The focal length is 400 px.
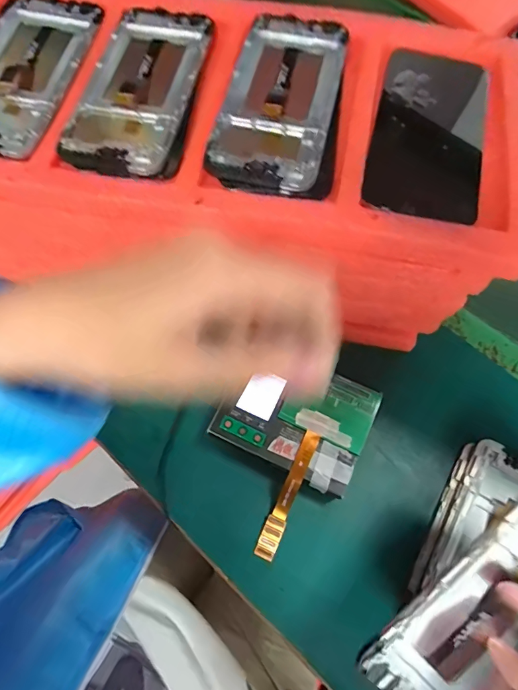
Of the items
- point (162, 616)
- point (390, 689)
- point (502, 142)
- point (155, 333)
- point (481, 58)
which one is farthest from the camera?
point (162, 616)

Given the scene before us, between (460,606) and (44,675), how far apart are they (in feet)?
0.857

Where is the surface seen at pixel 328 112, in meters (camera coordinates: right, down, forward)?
(0.048, -0.158, 0.276)

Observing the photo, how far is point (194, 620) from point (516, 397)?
40.6cm

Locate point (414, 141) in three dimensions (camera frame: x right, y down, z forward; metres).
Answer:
(0.106, -0.139, 0.277)

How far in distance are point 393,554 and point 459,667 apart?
99 mm

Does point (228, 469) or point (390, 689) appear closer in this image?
point (390, 689)

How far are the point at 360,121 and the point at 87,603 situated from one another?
1.383 ft

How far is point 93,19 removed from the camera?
0.319 meters

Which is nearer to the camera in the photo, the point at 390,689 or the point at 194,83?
the point at 390,689

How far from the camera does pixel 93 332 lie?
148 millimetres

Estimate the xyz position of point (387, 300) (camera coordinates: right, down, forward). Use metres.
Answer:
(0.101, -0.035, 0.319)

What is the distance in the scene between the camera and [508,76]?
0.300m

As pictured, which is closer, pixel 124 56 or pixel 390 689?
pixel 390 689

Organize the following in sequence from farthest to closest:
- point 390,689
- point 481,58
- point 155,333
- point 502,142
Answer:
point 481,58 → point 502,142 → point 390,689 → point 155,333

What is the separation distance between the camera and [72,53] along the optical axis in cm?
30.5

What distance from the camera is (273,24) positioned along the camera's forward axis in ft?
1.017

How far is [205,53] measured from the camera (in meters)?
0.304

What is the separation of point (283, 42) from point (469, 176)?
6.76 inches

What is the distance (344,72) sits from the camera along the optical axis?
29.5 cm

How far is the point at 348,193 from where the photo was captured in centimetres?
25.5

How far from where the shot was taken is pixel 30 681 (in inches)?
9.81

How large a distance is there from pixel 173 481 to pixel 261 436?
3.60 inches
